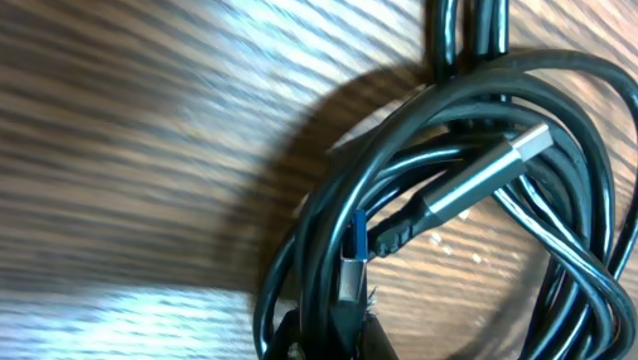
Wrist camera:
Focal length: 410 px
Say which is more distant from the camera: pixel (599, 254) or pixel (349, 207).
pixel (599, 254)
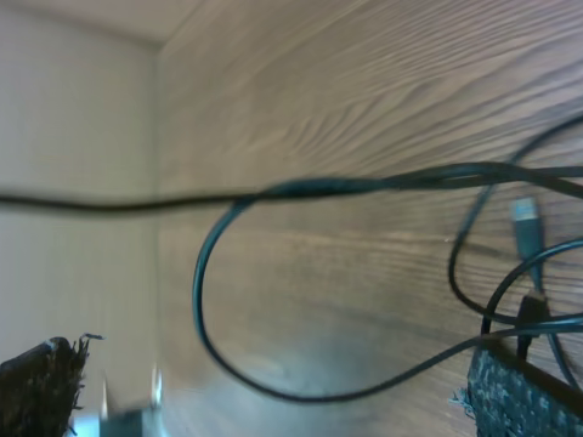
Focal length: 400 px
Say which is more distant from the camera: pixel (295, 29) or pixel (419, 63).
pixel (295, 29)
